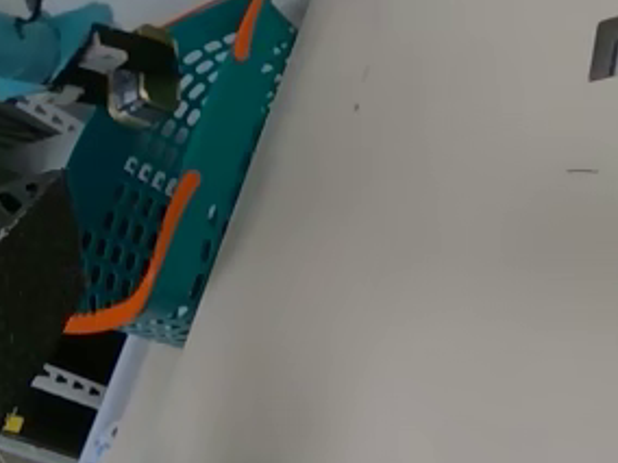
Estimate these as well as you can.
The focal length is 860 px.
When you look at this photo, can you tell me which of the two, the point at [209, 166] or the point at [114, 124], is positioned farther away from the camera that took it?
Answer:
The point at [114, 124] is the more distant one.
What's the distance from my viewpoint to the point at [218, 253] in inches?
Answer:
30.8 inches.
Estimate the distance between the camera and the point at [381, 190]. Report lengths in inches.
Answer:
Somewhere near 25.8 inches.
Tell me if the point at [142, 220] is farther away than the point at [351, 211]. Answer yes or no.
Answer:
Yes
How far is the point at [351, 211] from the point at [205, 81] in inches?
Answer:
Roughly 17.0 inches in a straight line.
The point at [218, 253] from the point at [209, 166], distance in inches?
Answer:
Best guess: 3.1 inches.
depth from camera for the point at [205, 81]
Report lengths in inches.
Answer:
The point at [205, 81] sits about 40.8 inches away.
